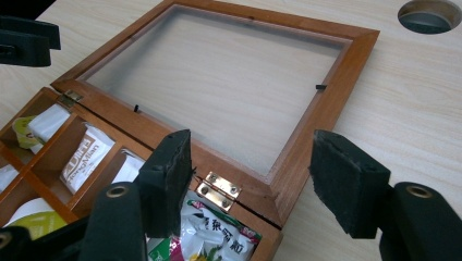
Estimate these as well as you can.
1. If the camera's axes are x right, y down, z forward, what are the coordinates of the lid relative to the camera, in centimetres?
0.7, -6.0, 24.8
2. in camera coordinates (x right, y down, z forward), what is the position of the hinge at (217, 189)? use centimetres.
-0.8, 3.7, 14.5
